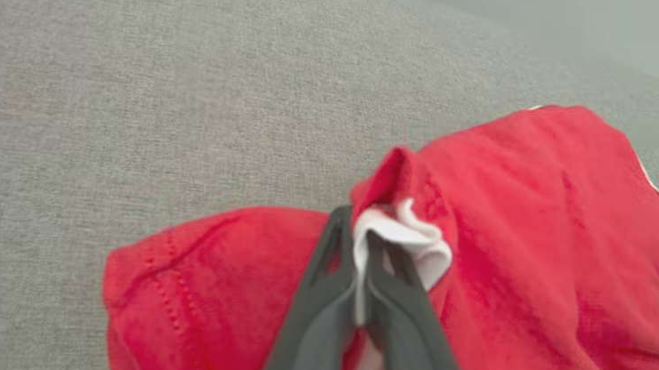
### Estimate how far from the lens pixel (454,4) is. A rough figure will do. Tell me briefly.
Approximately 730 millimetres.

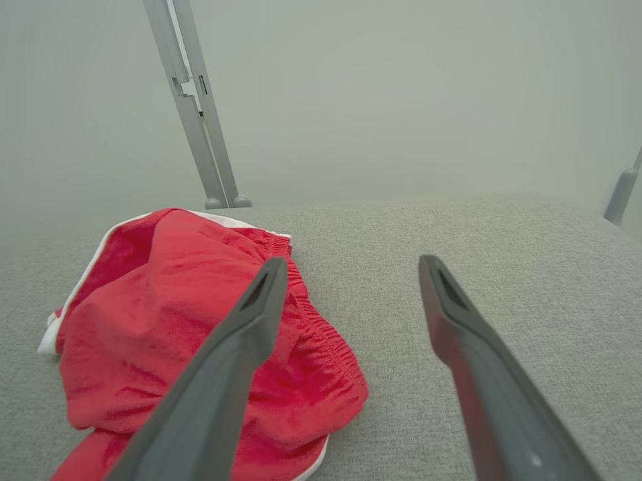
### Estimate how far from the lens pixel (101,311) is. A rough figure will do. Tell me briefly.
Approximately 187 millimetres.

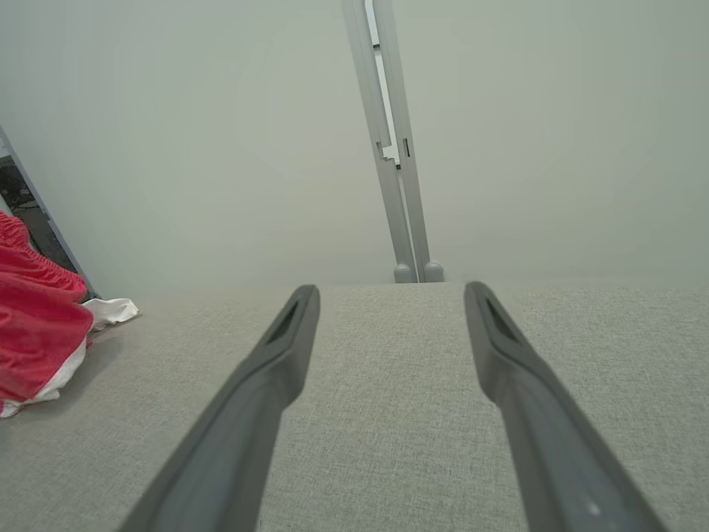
### Estimate how far from the lens pixel (192,334) is. A rough figure will do. Tell me briefly.
Approximately 457 millimetres.

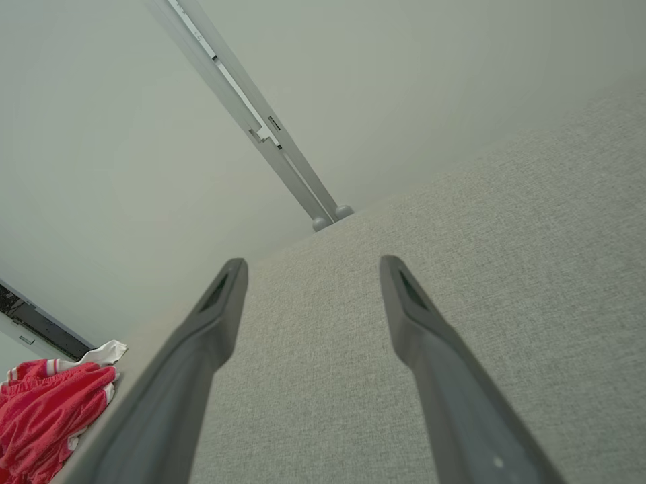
### Estimate how far from the lens pixel (101,129) is. A rough figure will do. Tell me briefly.
Approximately 727 millimetres.

